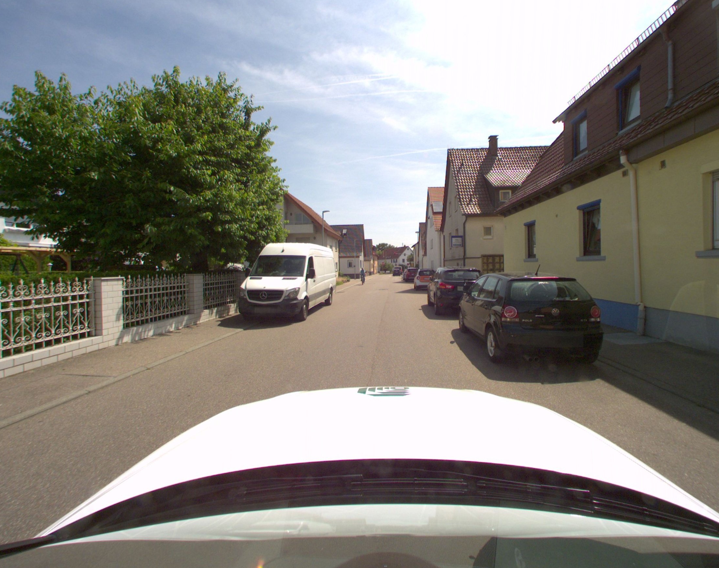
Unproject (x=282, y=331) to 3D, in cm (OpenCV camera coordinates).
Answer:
(-201, 122, 856)

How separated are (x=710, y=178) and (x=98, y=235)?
550 inches

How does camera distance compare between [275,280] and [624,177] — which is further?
[275,280]

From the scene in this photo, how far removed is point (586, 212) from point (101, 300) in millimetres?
11864

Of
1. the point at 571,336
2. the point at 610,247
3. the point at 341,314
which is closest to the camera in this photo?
the point at 571,336

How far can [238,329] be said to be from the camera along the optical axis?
8.85 meters

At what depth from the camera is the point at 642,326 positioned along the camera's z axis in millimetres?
6053

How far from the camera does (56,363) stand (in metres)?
5.80

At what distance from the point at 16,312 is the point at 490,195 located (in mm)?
22821

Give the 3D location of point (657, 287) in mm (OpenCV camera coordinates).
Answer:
(5725, 65, 5718)

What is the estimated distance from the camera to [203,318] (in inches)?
394

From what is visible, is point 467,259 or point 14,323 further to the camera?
point 467,259

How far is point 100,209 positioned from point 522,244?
43.3 feet

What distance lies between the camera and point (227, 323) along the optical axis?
32.5 feet

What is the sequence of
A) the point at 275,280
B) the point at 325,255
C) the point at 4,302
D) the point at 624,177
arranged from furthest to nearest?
the point at 325,255 → the point at 275,280 → the point at 624,177 → the point at 4,302

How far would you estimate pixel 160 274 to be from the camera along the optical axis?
9098 mm

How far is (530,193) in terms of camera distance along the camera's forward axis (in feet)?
33.3

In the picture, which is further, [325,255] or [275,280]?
[325,255]

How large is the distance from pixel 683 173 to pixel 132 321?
37.0 feet

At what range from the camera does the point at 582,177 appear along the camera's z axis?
7.82 metres

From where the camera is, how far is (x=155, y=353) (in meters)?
6.47

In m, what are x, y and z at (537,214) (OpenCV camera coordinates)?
(6.20, -2.39, 10.51)

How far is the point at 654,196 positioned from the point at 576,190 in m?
2.70
